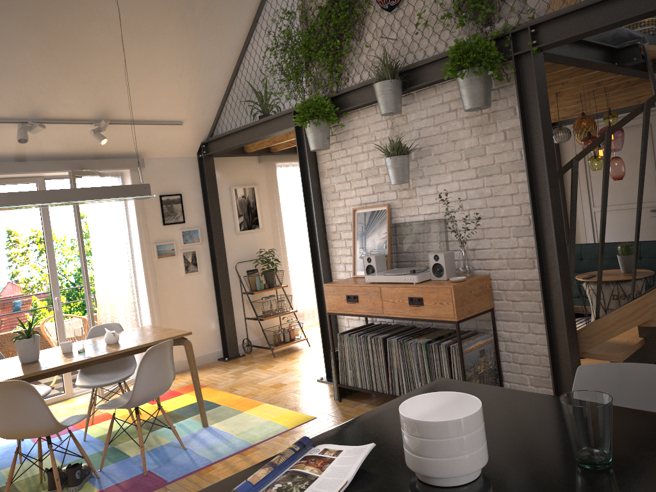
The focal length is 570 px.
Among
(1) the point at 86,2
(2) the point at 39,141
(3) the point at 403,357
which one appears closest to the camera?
(3) the point at 403,357

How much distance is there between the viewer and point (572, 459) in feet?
4.06

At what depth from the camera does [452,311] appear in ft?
12.0

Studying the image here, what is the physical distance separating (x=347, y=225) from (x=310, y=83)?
1335 millimetres

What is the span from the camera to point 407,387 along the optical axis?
159 inches

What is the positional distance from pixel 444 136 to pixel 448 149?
0.33 ft

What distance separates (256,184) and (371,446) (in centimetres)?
595

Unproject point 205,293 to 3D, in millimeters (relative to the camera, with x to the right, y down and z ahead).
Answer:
(-1407, 821, 6546)

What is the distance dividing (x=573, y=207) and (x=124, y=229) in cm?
434

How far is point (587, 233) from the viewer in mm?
8111

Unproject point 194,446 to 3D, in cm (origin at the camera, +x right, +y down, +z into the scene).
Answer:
(-94, 157, 398)

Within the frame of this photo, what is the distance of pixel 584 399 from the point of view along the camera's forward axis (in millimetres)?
1248

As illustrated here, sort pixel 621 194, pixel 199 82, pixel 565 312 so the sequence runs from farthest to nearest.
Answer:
pixel 621 194 > pixel 199 82 > pixel 565 312

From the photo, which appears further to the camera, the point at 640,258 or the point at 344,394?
the point at 640,258

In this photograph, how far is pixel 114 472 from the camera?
12.2ft

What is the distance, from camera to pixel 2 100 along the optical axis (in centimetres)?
482

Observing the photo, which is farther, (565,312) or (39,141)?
(39,141)

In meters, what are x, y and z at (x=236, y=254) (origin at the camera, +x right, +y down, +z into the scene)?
(-1.11, 0.39, 6.85)

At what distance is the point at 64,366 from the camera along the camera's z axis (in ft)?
12.2

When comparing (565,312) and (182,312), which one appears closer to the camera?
(565,312)

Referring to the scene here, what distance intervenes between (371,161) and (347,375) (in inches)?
68.1

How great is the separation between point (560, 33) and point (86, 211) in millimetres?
4486

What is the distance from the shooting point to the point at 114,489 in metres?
3.45
